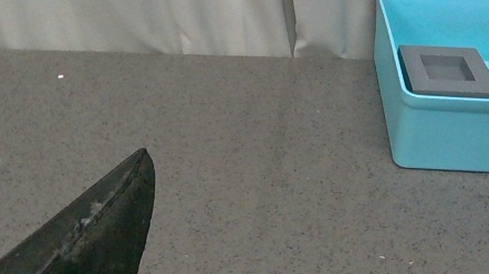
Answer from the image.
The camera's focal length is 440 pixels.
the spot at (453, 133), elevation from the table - 5.7 centimeters
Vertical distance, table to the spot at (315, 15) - 7.4 centimeters
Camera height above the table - 33.8 centimeters
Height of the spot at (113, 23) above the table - 4.8 centimeters
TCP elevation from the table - 26.6 centimeters
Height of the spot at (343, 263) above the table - 0.0 centimeters
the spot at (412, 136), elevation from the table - 4.9 centimeters
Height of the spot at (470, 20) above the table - 6.5 centimeters
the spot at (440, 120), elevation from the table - 7.5 centimeters
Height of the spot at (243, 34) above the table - 3.1 centimeters
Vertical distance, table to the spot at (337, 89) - 0.0 centimeters
